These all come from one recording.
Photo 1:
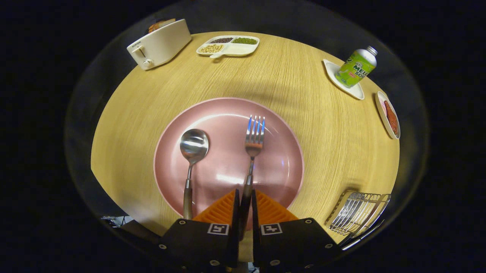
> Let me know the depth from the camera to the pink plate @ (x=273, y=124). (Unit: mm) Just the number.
172
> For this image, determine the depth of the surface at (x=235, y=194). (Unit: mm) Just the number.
131
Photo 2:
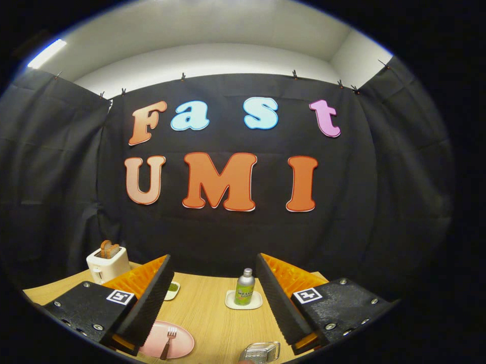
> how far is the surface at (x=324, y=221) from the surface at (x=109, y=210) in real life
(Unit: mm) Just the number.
1265
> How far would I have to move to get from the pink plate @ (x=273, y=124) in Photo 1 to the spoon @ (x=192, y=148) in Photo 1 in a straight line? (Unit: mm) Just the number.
121
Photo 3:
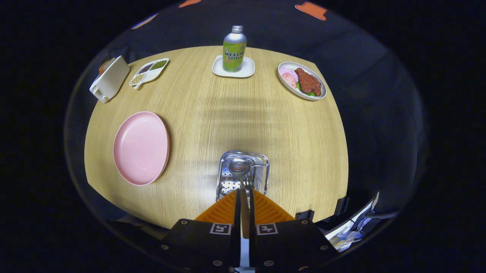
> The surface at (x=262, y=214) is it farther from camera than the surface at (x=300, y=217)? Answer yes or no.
No.
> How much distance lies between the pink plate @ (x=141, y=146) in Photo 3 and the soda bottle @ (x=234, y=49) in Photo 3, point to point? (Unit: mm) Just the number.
377
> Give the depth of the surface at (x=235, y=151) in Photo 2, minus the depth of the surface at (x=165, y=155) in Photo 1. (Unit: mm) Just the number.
624
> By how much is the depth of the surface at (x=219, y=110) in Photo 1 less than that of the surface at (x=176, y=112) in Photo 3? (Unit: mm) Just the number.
107
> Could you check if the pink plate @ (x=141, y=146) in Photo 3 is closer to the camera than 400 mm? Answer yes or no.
Yes.
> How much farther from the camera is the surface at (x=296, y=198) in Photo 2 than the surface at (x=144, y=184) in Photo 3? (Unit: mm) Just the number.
569
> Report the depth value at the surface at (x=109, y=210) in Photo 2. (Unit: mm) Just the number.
793
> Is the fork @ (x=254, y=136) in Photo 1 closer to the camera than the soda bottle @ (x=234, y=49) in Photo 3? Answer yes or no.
Yes.
